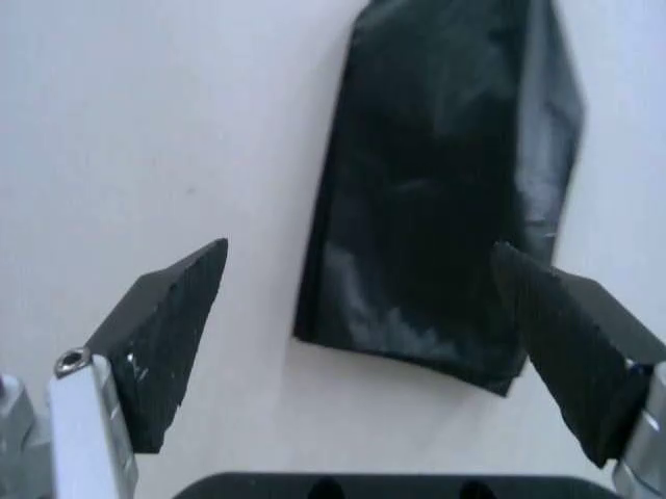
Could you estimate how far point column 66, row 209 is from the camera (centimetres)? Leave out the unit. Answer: 34.2
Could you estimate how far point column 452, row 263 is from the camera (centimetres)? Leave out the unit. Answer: 39.1
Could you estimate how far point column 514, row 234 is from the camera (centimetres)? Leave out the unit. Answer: 39.0
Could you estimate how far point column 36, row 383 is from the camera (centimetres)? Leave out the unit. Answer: 37.2
